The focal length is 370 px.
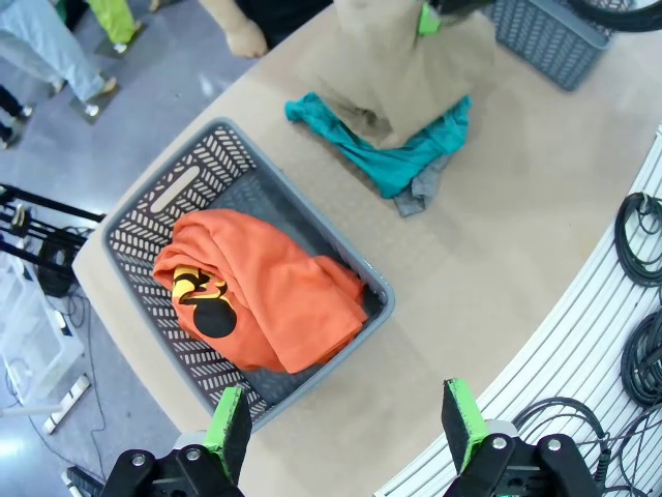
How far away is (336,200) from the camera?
19.86 inches

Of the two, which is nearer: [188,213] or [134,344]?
[188,213]

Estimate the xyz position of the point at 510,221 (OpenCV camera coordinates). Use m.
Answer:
(0.237, -0.063, 0.469)

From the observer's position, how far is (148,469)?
0.267 ft

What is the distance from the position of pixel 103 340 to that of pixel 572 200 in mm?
1807

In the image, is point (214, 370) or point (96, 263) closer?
point (214, 370)

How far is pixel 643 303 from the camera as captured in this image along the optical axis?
551 millimetres

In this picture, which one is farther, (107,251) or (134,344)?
(134,344)

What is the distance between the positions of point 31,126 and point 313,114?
99.63 inches

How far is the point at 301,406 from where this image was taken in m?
0.467

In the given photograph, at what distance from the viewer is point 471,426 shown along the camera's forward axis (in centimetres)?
9.9

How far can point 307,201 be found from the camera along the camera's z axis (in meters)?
0.375

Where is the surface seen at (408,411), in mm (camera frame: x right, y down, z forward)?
(92, 185, 449)

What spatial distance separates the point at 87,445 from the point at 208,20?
91.92 inches

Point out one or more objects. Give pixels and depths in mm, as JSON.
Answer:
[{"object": "orange-red garment", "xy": [270, 295], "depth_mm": 398}]

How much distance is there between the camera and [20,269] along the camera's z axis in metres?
1.464

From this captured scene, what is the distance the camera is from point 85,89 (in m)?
1.514

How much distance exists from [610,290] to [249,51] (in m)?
0.874
